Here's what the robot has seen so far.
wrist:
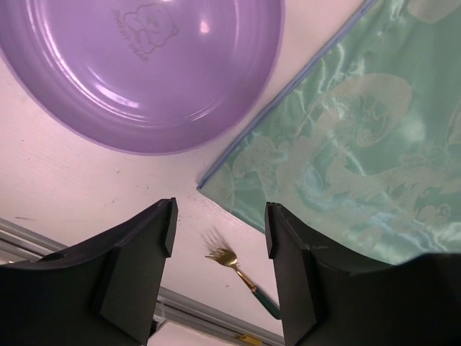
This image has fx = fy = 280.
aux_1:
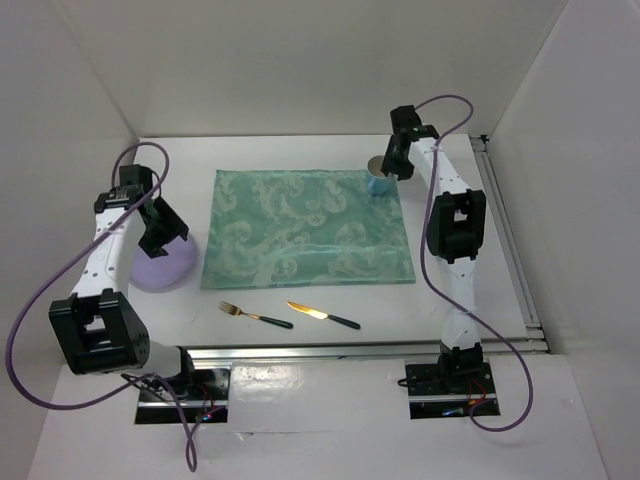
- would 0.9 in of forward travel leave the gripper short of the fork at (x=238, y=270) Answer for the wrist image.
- Yes
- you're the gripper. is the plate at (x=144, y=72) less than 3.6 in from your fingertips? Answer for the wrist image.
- No
